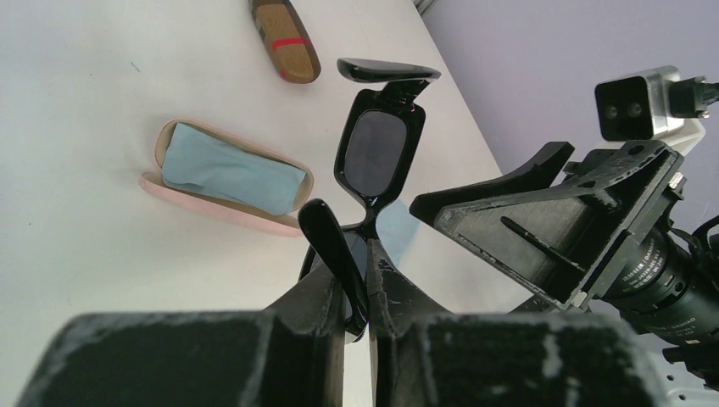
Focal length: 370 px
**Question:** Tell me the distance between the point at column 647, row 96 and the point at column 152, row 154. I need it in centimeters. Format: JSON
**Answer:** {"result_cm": 40.5}

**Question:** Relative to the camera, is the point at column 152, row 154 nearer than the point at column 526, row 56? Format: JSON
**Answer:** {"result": true}

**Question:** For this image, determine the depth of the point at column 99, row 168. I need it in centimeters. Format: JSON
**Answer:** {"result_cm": 32.8}

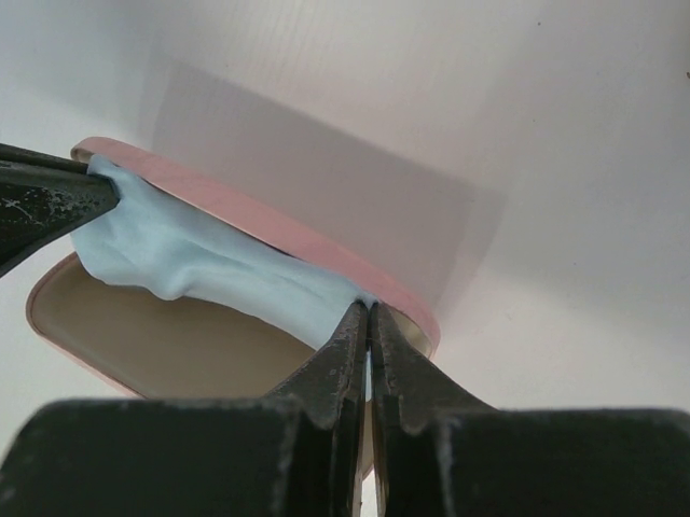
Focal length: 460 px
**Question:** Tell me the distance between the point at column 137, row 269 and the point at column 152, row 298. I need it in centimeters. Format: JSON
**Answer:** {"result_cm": 2.2}

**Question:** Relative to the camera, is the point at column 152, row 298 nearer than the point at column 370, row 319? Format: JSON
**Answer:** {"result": false}

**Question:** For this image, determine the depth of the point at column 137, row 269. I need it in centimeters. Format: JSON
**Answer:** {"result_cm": 18.7}

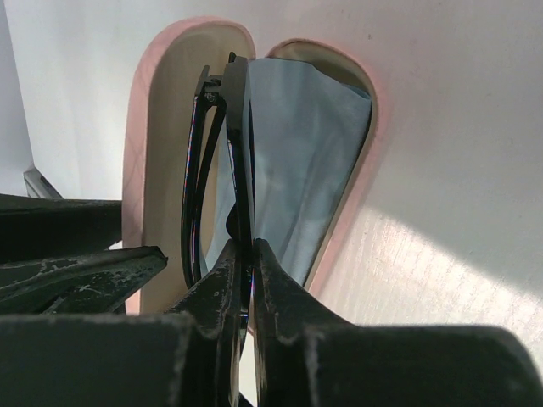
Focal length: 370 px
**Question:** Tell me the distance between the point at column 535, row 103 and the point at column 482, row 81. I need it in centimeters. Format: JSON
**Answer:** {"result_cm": 1.6}

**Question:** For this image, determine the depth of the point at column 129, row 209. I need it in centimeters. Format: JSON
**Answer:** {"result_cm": 13.6}

